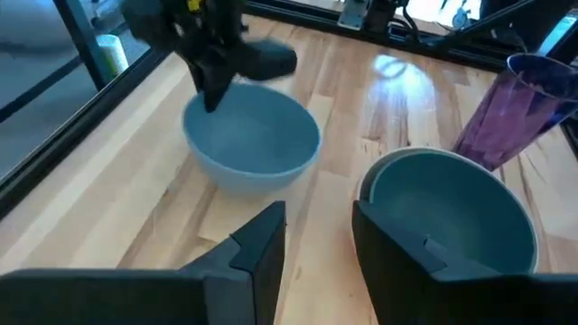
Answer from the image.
### Camera-to-point (413,144) range in cm?
About 45.6 centimeters.

### Camera-to-point (469,46) range in cm?
About 65.0 centimeters.

### Camera-to-point (238,154) range in cm?
About 34.8 centimeters.

### Camera-to-point (492,212) range in cm?
About 30.9 centimeters.

### Camera-to-point (172,245) range in cm?
About 31.9 centimeters.

### Camera-to-point (337,273) range in cm?
About 31.7 centimeters.

### need distance point (413,144) to point (505,125)
Answer in cm.
About 12.7 centimeters.

